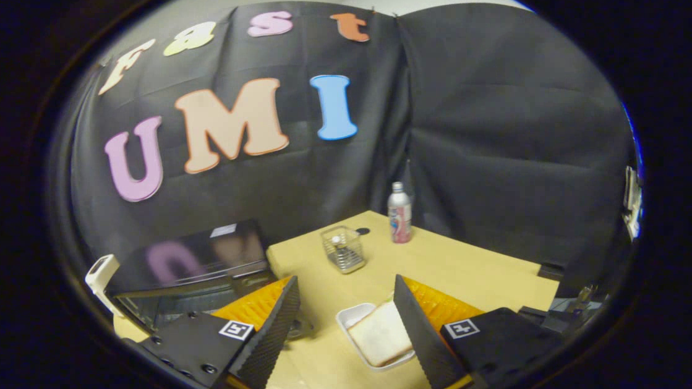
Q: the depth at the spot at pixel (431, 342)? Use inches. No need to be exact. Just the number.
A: 2
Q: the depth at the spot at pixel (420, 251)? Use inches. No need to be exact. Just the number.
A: 19
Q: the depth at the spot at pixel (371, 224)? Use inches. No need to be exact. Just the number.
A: 27
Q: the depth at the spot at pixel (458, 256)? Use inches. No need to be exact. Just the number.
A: 16
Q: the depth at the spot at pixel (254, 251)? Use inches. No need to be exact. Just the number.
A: 10
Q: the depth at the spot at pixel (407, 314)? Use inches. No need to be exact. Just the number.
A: 4
